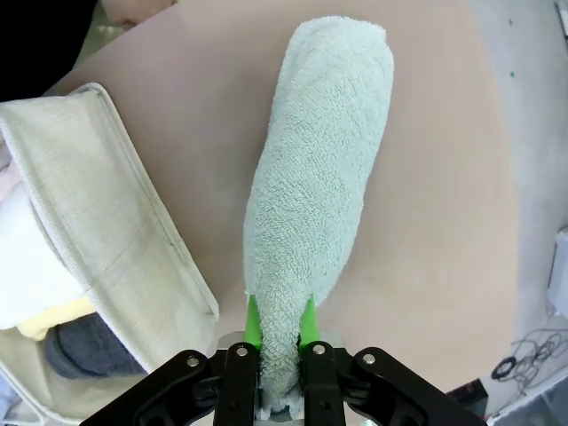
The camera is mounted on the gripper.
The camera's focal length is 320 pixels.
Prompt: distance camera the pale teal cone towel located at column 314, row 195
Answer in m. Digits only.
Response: 0.150

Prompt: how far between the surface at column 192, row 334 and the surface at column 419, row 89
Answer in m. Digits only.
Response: 0.294

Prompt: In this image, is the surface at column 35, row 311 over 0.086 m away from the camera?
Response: Yes.

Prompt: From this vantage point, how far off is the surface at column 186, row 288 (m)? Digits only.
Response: 0.280

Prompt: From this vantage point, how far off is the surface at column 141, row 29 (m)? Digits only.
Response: 0.226

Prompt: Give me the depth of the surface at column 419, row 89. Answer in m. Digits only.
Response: 0.253

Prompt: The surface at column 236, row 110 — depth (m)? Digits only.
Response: 0.259

